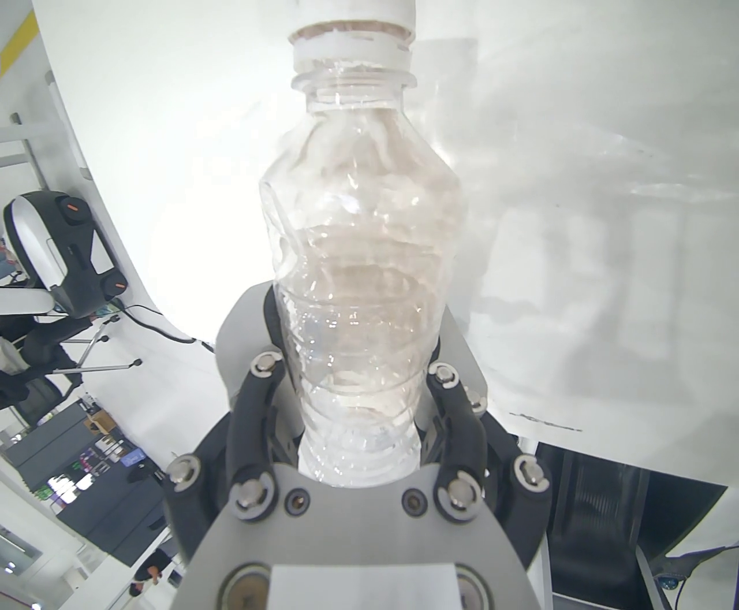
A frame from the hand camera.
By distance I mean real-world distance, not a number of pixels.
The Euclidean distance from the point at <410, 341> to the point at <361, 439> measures 1.8in.
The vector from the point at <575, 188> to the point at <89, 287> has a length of 79.7in.
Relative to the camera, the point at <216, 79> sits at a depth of 5.1in.
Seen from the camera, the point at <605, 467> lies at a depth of 20.5in.
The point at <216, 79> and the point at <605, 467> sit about 32.2in from each other.
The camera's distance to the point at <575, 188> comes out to 3.8in.
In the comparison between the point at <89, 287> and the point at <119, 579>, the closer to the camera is the point at <89, 287>.
